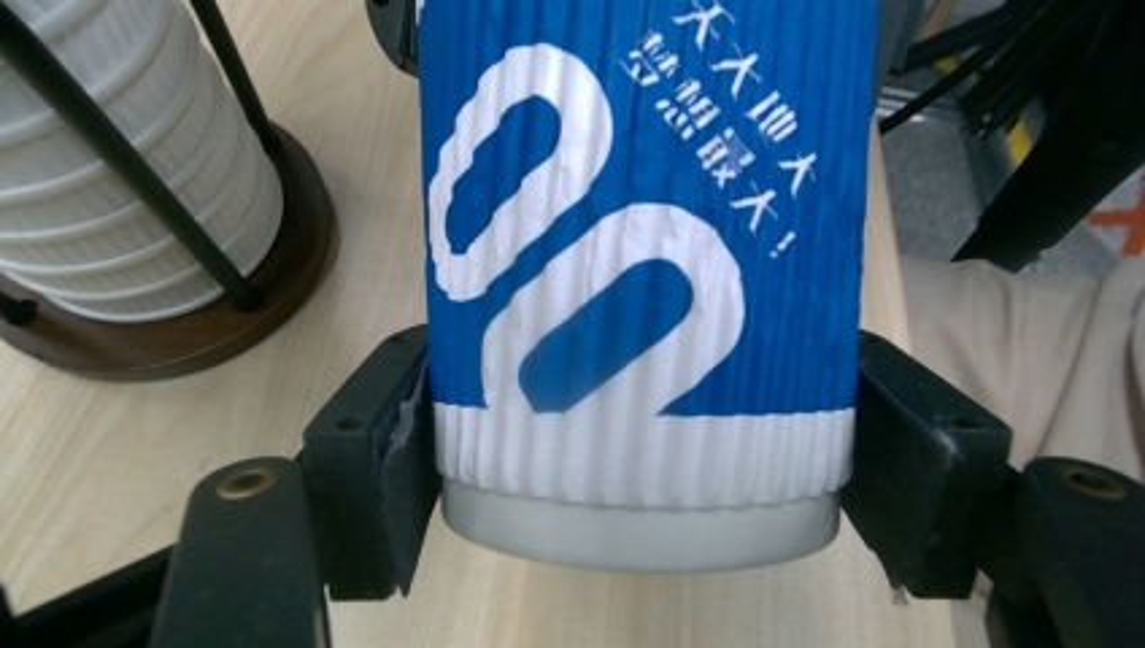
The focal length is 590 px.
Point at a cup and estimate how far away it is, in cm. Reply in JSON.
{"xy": [646, 128], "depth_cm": 5.9}
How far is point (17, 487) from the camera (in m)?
0.165
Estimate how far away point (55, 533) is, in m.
0.161
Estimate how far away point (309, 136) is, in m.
0.231
